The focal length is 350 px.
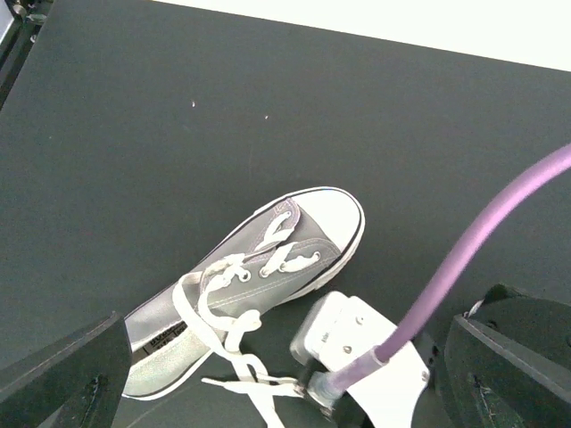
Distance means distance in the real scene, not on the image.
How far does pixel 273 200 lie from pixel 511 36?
467mm

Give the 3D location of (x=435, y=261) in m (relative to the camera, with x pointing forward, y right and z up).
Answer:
(0.369, 0.158, -0.048)

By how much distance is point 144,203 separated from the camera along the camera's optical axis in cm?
34.0

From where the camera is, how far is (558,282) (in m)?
0.385

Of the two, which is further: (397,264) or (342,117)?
(342,117)

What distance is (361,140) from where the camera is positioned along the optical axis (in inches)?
16.83

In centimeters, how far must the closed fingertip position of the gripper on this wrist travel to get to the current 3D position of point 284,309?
22.7

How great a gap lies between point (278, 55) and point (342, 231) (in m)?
0.284

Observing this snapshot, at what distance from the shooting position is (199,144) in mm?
382

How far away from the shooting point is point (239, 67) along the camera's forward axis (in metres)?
0.448

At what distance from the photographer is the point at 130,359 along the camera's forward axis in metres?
0.097

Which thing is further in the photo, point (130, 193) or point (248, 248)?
point (130, 193)

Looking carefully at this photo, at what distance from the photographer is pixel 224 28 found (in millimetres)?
477

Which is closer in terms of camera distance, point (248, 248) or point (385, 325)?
point (385, 325)

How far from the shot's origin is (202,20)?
0.476m

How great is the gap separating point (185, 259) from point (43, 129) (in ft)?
0.678

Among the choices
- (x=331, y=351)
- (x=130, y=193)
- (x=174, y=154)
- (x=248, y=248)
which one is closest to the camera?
(x=331, y=351)

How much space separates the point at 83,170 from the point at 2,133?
0.092m

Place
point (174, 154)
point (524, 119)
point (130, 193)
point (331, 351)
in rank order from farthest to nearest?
1. point (524, 119)
2. point (174, 154)
3. point (130, 193)
4. point (331, 351)

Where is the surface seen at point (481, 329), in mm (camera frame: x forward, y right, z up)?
(82, 46, -27)

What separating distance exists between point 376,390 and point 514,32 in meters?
0.578

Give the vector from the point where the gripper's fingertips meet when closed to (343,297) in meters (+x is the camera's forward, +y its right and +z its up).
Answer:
(0.106, 0.032, -0.013)

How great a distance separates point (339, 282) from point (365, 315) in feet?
0.464

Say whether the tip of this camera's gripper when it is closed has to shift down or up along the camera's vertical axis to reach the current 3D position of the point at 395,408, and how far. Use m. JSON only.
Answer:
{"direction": "down", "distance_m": 0.073}

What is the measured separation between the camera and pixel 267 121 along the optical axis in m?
0.414

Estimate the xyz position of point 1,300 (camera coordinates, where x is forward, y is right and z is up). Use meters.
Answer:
(0.280, -0.231, -0.068)

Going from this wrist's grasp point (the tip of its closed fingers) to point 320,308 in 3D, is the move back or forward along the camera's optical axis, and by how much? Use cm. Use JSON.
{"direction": "forward", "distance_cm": 9.9}
